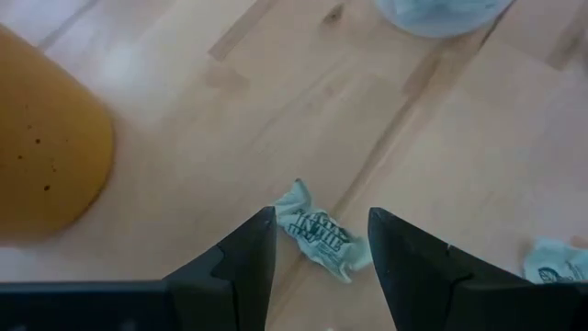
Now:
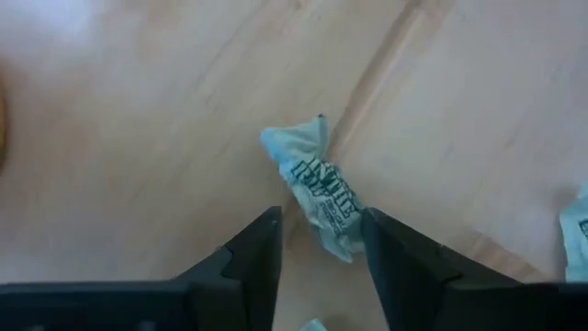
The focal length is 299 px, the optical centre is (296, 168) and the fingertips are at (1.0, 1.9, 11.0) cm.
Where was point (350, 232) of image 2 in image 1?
[346, 257]
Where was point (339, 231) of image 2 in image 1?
[336, 261]
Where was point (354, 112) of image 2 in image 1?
[364, 176]
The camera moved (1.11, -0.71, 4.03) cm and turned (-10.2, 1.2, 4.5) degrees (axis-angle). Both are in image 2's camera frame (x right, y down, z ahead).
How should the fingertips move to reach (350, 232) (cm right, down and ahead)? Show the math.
Same point in image 1: (346, 257)
Lens distortion: small
With the camera's turn undone = (346, 257) rotated by (10.2, -1.2, -4.5) degrees = (342, 198)
Parallax in y = 198 - 232 = -34 px
Pixels from centre = 198 - 168 = 30 px
Depth = (focal length * move down - pixels from centre * move ahead) / parallax = (299 * (-0.71) - 30 * 4.03) / (-34) = (-212.29 - 120.9) / (-34) = -333.19 / (-34) = 9.8 cm
Right of the camera = (x - centre x) * depth / focal length = (350 - 296) * 9.8 / 299 = 1.8 cm
Down from the camera = (y - centre y) * depth / focal length = (232 - 168) * 9.8 / 299 = 2.1 cm
Offset = (right, down, depth) - fingertips = (1.8, 2.1, 9.8) - (1.0, 1.9, 11.0) = (0.8, 0.2, -1.2) cm
Between the fingers? yes
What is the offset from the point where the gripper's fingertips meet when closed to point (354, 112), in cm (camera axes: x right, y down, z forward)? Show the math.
Same point in image 1: (364, 176)
Lens distortion: small
With the camera's turn undone = (364, 176) rotated by (10.2, -1.2, -4.5) degrees = (357, 117)
Parallax in y = 117 - 112 = 5 px, too small to triangulate
Depth: about 11.6 cm
Right of the camera = (x - centre x) * depth / focal length = (354 - 296) * 11.6 / 299 = 2.3 cm
Down from the camera = (y - centre y) * depth / focal length = (112 - 168) * 11.6 / 299 = -2.2 cm
Offset = (right, down, depth) - fingertips = (2.3, -2.2, 11.6) - (1.0, 1.9, 11.0) = (1.3, -4.1, 0.6) cm
Between the fingers? no
